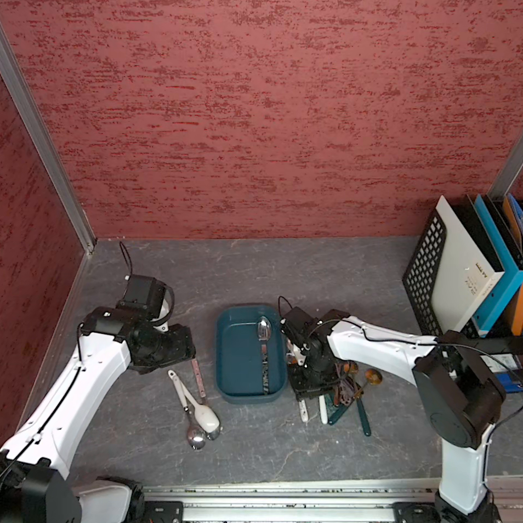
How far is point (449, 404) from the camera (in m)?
0.495
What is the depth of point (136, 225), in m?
1.225
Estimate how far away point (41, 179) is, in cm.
101.0
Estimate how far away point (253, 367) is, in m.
0.953
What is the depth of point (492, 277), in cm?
76.2
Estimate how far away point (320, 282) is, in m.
1.136
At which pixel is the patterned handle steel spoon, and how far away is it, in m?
(263, 328), 1.005 m
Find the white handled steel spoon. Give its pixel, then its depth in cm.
(196, 439), 85.8 cm
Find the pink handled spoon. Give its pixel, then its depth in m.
(197, 436), 0.863 m
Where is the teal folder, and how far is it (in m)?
(512, 279), 0.778 m
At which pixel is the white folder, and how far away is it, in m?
(465, 274), 0.829 m
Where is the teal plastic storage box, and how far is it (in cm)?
(238, 359), 96.4 cm
